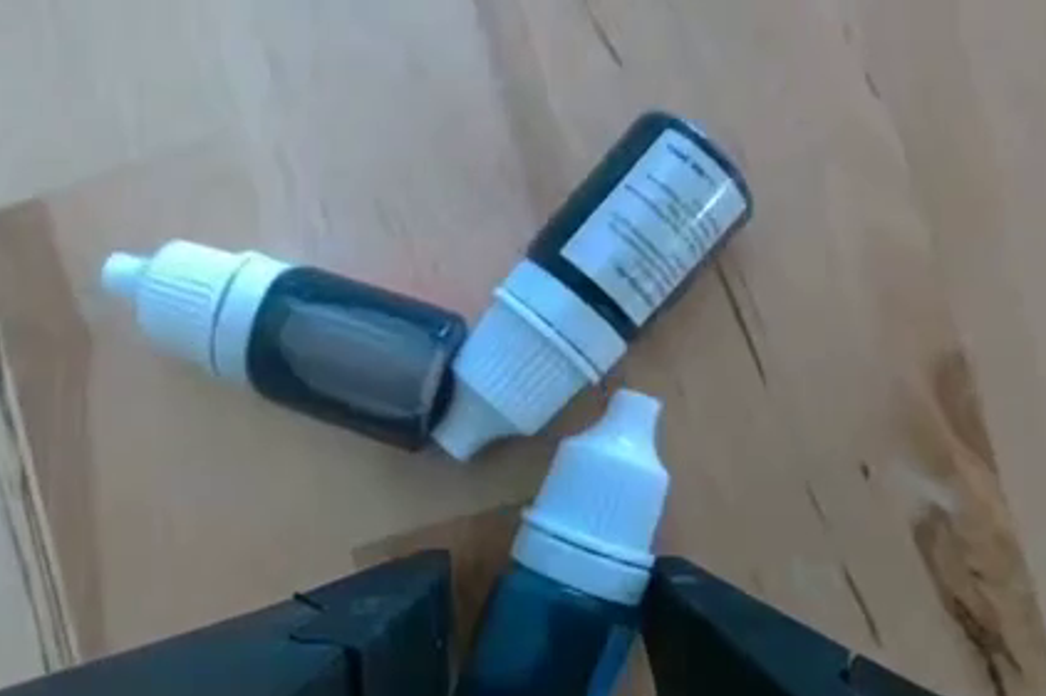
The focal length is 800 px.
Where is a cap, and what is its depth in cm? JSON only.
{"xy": [593, 518], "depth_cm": 9.8}
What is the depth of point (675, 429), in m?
0.106
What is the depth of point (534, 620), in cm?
9.8
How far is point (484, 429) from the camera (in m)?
0.099
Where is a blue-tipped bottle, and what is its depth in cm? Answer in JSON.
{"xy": [558, 620], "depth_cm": 9.7}
